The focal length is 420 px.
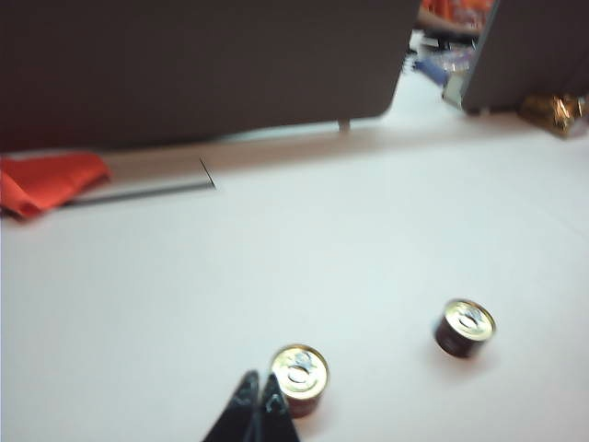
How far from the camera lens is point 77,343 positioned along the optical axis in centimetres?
41.3

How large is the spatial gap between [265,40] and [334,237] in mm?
331

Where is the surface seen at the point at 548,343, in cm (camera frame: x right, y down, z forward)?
(28.7, 14.2, 48.8)

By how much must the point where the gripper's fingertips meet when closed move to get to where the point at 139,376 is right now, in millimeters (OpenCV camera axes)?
(-144, 107, 300)

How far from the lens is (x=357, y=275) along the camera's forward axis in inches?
21.08

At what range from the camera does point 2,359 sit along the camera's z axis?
15.31 inches

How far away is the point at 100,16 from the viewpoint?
54.7 centimetres

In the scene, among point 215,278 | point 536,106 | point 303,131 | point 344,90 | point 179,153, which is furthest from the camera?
point 536,106

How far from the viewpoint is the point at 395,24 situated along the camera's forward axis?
738 millimetres

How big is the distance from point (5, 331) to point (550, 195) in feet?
2.739

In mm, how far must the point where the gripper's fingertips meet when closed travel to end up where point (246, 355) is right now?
347

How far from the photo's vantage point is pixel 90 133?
646mm

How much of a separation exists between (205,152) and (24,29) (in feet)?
0.981

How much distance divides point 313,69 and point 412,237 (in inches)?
13.47

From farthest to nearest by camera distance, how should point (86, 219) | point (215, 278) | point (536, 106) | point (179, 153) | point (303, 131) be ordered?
point (536, 106) → point (303, 131) → point (179, 153) → point (86, 219) → point (215, 278)

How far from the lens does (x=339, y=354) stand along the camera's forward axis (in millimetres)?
441

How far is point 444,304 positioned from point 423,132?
50.1cm

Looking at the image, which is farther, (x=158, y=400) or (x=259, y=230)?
(x=259, y=230)

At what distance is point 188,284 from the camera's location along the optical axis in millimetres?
490

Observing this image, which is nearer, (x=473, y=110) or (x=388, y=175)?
(x=388, y=175)

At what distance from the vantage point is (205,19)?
0.603 m

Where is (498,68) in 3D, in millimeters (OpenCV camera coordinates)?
(437, -343, 938)

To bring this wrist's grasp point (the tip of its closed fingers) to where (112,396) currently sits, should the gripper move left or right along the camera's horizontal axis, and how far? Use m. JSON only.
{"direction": "left", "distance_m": 0.161}

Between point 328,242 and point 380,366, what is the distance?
0.193 meters

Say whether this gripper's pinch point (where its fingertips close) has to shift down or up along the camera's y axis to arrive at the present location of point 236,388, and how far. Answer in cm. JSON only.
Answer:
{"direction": "down", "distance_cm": 11.8}

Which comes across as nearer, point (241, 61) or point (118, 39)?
point (118, 39)

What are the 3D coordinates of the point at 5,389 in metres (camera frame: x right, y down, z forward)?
(-0.262, 0.148, 0.369)
